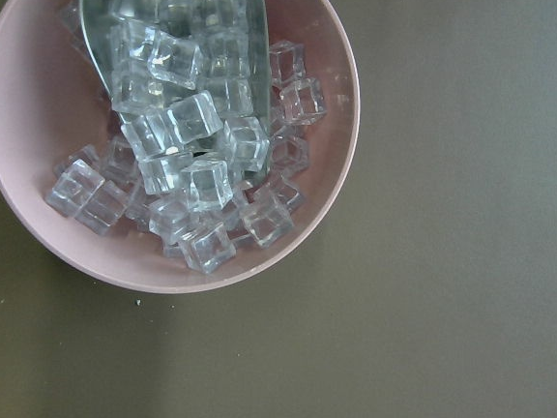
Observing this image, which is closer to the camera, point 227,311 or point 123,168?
point 123,168

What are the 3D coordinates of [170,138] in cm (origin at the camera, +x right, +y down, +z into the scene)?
(-5.9, -3.9, 24.4)

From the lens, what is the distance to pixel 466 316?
0.350m

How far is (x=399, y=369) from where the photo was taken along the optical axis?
13.71 inches

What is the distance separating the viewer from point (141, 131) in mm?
244

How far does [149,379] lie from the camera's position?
13.22 inches

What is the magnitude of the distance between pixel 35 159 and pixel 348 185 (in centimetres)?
21.3

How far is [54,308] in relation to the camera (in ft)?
1.081

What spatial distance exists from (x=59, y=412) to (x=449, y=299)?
30.7 centimetres

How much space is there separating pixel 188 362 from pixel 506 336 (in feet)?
0.808

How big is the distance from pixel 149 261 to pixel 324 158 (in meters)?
0.125

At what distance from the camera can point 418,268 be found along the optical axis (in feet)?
1.138

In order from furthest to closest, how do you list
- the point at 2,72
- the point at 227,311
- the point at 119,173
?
the point at 227,311, the point at 119,173, the point at 2,72

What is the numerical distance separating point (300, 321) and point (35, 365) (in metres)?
0.200

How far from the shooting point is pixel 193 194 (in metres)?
0.250

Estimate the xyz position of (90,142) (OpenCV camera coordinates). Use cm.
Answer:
(-13.0, -4.6, 30.5)

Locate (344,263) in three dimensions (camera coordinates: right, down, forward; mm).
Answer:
(50, 42, 343)

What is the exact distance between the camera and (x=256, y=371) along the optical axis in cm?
34.1

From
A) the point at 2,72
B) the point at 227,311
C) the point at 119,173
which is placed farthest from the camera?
the point at 227,311

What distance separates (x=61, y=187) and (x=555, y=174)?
1.165ft

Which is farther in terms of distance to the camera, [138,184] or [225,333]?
[225,333]

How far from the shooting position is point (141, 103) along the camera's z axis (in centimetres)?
24.2

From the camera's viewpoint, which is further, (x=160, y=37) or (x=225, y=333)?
(x=225, y=333)
